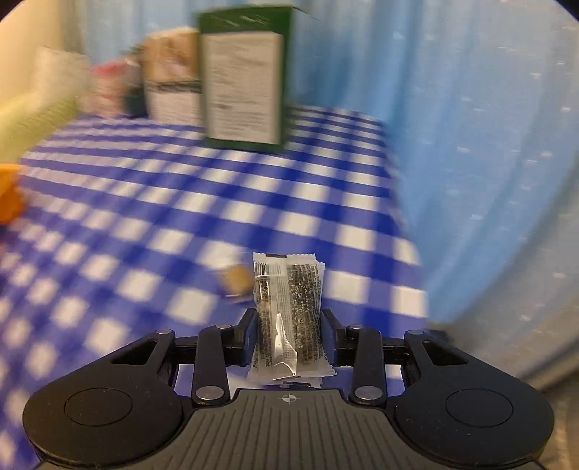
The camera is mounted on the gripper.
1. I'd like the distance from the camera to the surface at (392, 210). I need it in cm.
Roughly 28.2 cm from the viewpoint.
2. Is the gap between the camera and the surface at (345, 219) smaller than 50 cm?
yes
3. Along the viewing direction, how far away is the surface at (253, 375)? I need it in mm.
The camera is 127 mm from the surface at (253, 375).
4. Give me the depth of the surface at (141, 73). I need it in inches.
Depth: 17.0 in.
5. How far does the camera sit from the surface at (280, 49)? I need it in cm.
Depth: 25.1 cm.
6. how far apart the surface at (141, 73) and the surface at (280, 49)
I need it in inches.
Roughly 15.4 in.
